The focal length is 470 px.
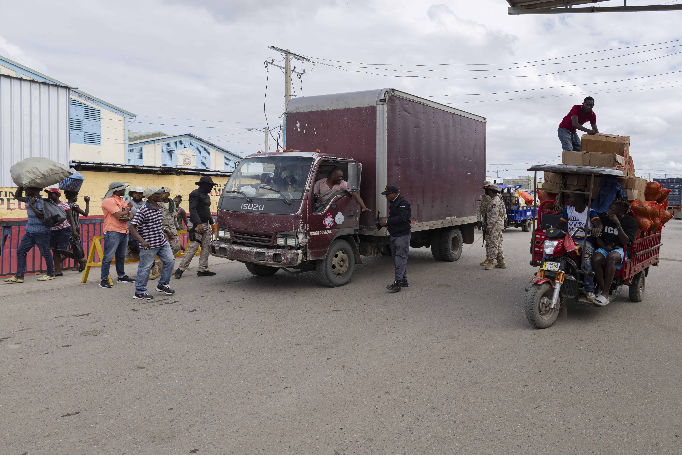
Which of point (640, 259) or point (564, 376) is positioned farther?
point (640, 259)

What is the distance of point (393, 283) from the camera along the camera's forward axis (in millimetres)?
8062

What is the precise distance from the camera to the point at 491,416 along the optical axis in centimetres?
335

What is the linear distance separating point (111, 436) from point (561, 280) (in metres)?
4.79

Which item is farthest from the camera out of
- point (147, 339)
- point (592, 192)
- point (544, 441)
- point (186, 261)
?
point (186, 261)

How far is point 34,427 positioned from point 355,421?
2.16m

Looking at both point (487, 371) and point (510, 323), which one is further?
point (510, 323)

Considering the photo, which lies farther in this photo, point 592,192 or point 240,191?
point 240,191

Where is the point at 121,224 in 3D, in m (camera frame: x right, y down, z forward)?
(-3.61, -0.06, 7.72)

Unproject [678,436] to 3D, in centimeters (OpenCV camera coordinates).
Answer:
(224, 139, 311)

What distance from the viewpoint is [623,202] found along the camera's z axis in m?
5.69

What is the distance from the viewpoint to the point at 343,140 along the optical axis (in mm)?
8352

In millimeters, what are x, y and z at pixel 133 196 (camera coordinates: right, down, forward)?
(-3158, -472, 7148)

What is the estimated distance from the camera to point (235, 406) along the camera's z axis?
3.48 metres

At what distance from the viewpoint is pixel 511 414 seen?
3387mm

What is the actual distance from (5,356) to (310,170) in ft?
14.9

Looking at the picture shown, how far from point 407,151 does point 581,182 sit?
3214 millimetres

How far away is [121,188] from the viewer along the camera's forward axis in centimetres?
766

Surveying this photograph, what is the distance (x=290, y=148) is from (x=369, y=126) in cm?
181

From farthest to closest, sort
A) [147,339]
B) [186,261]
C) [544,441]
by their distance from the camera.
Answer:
1. [186,261]
2. [147,339]
3. [544,441]

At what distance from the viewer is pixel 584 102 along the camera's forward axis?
7.35 metres

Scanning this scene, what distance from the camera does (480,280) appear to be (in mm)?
8539

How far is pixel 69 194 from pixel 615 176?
9.10m
